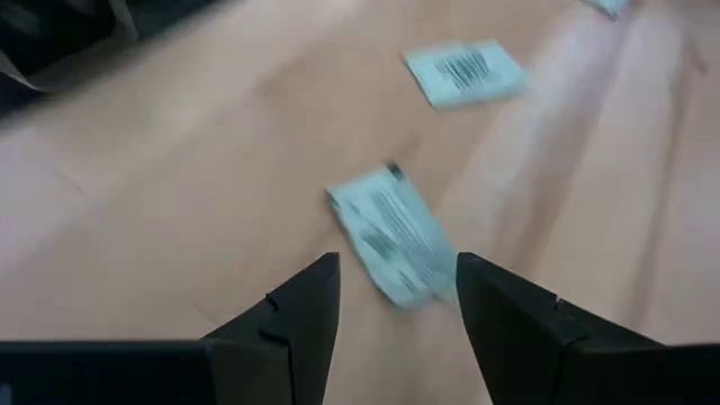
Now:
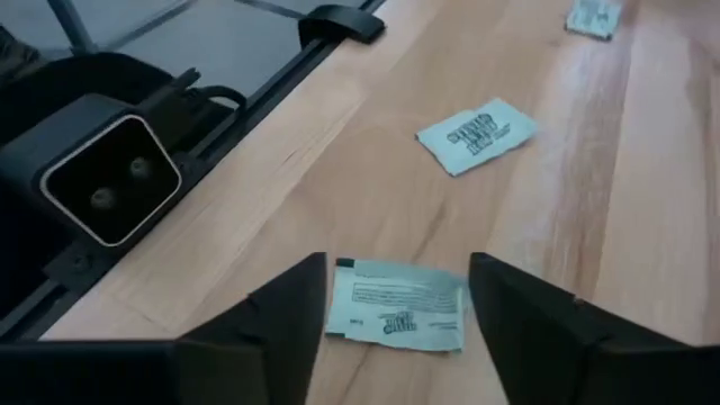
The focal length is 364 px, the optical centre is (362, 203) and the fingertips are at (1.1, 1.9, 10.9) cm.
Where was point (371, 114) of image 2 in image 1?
[362, 24]
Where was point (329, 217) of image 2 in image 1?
[299, 118]
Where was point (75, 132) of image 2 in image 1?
out of view
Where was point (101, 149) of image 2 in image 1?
out of view
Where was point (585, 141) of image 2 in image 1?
[568, 108]
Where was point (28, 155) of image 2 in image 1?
out of view
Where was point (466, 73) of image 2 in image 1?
[468, 8]
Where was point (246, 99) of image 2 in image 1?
out of view
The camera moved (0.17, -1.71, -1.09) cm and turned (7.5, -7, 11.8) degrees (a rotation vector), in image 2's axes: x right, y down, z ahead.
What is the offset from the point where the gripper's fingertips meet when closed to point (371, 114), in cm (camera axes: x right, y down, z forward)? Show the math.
Same point in image 1: (362, 24)
Lens distortion: small
Without the rotation = (362, 24) rotated by (-7.5, 7, -11.8) degrees = (375, 79)
Shift in y = 79 − 114 = -35 px
Pixels from centre = 79 − 203 = -124 px
Depth = (focal length × move down − pixels from centre × move ahead) / shift = (364 × (-1.71) − (-124) × (-1.09)) / (-35) = (-622.44 − 135.16) / (-35) = -757.6 / (-35) = 21.6 cm
Right of the camera = (x − centre x) × depth / focal length = (371 − 362) × 21.6 / 364 = 0.5 cm
Down from the camera = (y − centre y) × depth / focal length = (114 − 203) × 21.6 / 364 = -5.3 cm
Offset = (right, down, depth) − fingertips = (0.5, -5.3, 21.6) − (1.1, 1.9, 10.9) = (-0.6, -7.2, 10.7) cm
Between the fingers? no
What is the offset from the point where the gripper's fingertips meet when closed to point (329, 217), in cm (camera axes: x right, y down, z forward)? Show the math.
Same point in image 1: (299, 118)
Lens distortion: small
Without the rotation = (299, 118) rotated by (-7.5, 7, -11.8) degrees = (334, 177)
Shift in y = 177 − 217 = -40 px
Pixels from centre = 177 − 203 = -26 px
Depth = (focal length × move down − pixels from centre × move ahead) / shift = (364 × (-1.71) − (-26) × (-1.09)) / (-40) = (-622.44 − 28.34) / (-40) = -650.78 / (-40) = 16.3 cm
Right of the camera = (x − centre x) × depth / focal length = (329 − 362) × 16.3 / 364 = -1.5 cm
Down from the camera = (y − centre y) × depth / focal length = (217 − 203) × 16.3 / 364 = 0.6 cm
Offset = (right, down, depth) − fingertips = (-1.5, 0.6, 16.3) − (1.1, 1.9, 10.9) = (-2.6, -1.3, 5.4) cm
Between the fingers? no
